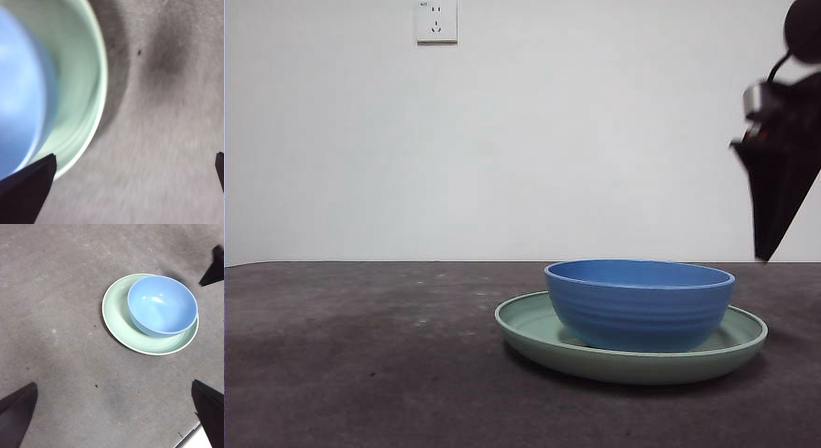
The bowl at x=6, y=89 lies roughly 15.8 cm from the fingertips.
